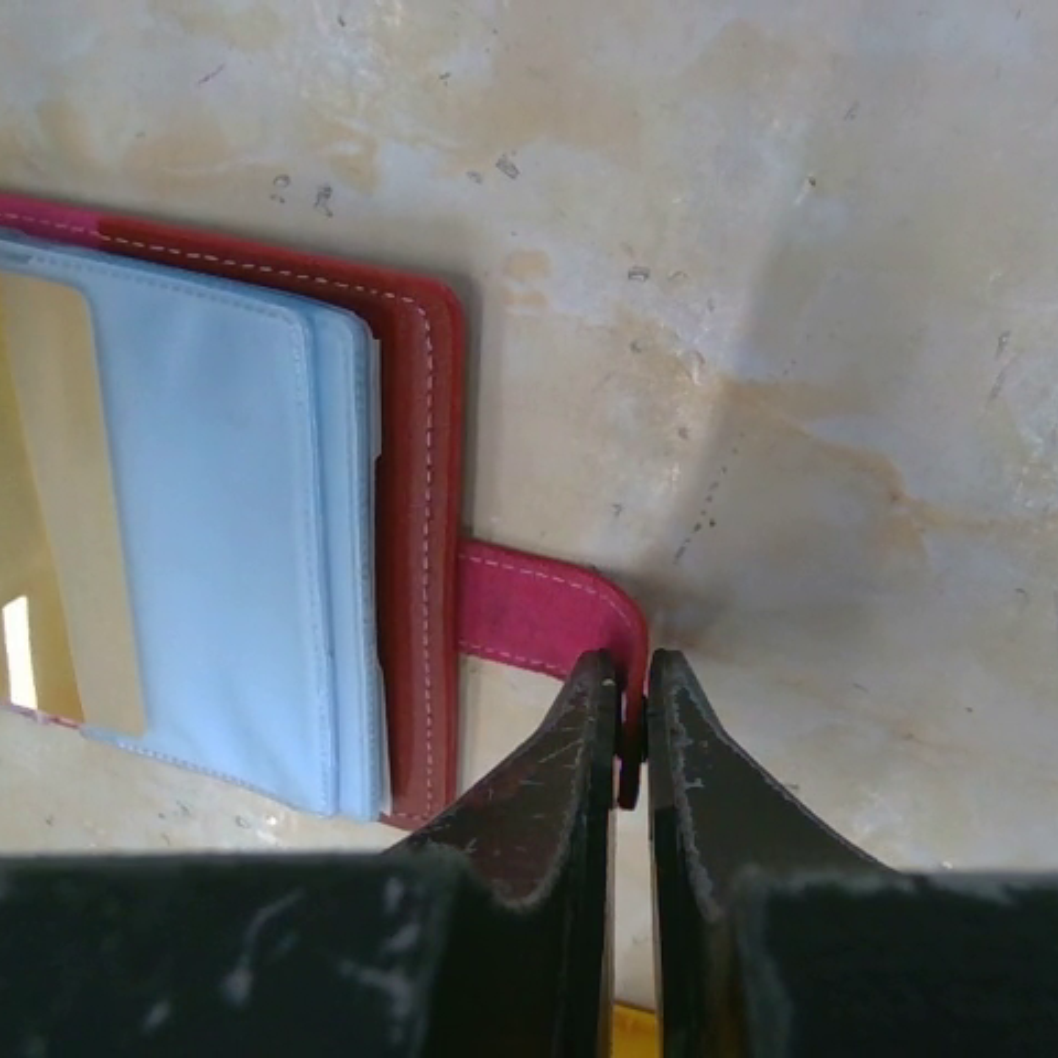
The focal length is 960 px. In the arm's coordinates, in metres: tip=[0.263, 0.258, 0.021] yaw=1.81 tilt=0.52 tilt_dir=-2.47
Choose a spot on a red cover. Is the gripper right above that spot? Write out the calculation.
Red cover: at (490, 600)
Where the gripper would land: (648, 646)
Error right in the picture ~ -0.025 m
Error up in the picture ~ 0.006 m
Picture right, in the arm's axes = (cos(yaw), sin(yaw)) = (cos(1.81), sin(1.81)) = (-0.237, 0.972)
Picture up, in the arm's axes = (-sin(yaw), cos(yaw)) = (-0.972, -0.237)
Move = error right * picture right + error up * picture up = -0.025 * (-0.237, 0.972) + 0.006 * (-0.972, -0.237) = (0.000, -0.026) m
Target = tip + move = (0.263, 0.258) + (0.000, -0.026) = (0.263, 0.232) m
Length of the move = sqrt(0.000**2 + (-0.026)**2) = 0.026 m
Lined up (within 0.02 m)? 0.026 >= 0.02, so no
